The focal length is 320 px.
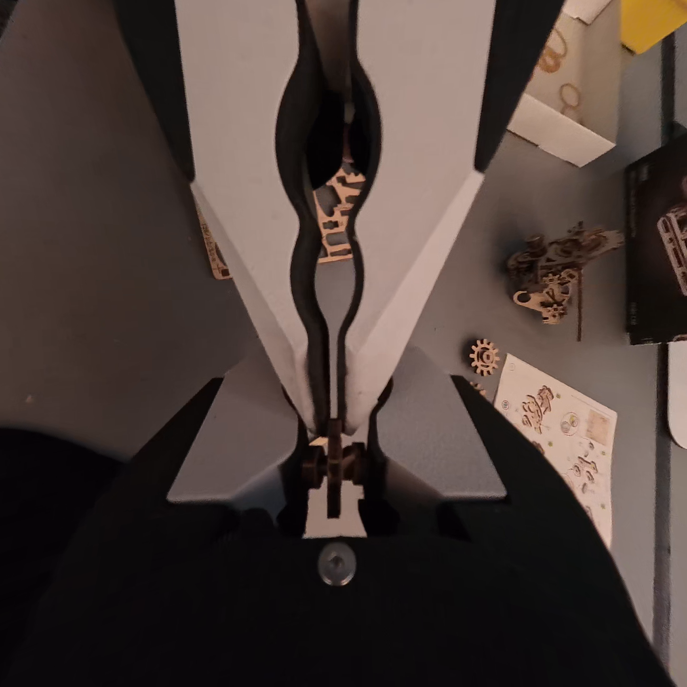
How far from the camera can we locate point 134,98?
198 millimetres

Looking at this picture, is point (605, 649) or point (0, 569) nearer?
point (605, 649)

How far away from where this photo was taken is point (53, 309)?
0.17 m

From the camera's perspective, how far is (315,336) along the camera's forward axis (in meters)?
0.07

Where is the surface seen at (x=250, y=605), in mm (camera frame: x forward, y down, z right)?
(46, 37, -13)

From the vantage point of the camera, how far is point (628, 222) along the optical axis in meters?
0.34

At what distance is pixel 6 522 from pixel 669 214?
0.53 m

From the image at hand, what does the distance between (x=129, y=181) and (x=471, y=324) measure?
26.0cm

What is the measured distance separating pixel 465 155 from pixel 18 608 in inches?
9.56

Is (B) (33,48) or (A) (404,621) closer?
(A) (404,621)

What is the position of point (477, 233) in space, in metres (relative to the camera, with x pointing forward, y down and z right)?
(0.277, -0.096, 0.116)

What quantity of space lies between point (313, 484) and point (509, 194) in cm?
31.9

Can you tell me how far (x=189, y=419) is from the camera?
81mm

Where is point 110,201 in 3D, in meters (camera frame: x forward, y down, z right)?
(0.189, -0.085, -0.139)

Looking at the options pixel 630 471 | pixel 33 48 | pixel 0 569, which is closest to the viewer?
pixel 0 569

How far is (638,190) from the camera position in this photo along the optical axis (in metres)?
0.33

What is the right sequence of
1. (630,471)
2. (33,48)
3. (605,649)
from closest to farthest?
(605,649)
(33,48)
(630,471)

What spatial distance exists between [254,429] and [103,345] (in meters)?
0.15

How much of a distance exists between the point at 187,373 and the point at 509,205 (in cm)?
30.2

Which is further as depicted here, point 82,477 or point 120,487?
point 82,477

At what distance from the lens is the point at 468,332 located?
263 millimetres

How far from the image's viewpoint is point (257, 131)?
6.4 cm

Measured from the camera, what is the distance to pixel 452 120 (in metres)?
0.06
